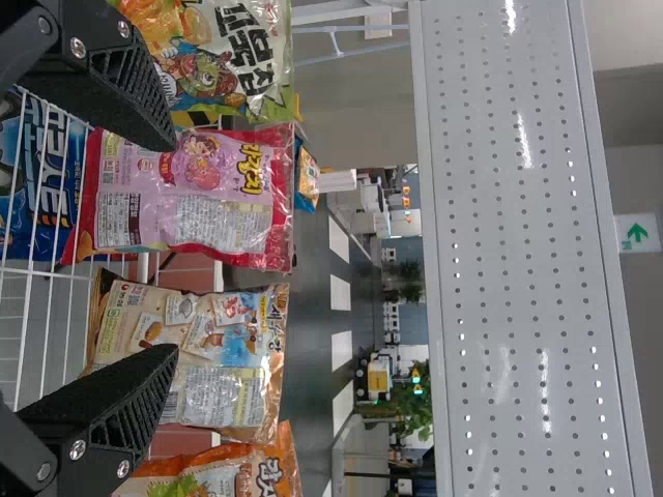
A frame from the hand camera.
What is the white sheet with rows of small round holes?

It is a perforated metal panel that looks like part of a store shelf.

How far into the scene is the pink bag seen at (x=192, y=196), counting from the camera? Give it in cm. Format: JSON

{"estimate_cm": 43.5}

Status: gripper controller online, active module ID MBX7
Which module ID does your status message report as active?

The active module ID is MBX7.

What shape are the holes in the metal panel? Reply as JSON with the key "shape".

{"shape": "round"}

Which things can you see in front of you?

I can see several snack bags, a white wire rack, a perforated metal panel, a green and white sign, some plants and two black gripper fingers.

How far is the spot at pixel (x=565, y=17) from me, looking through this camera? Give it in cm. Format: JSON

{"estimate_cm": 45.4}

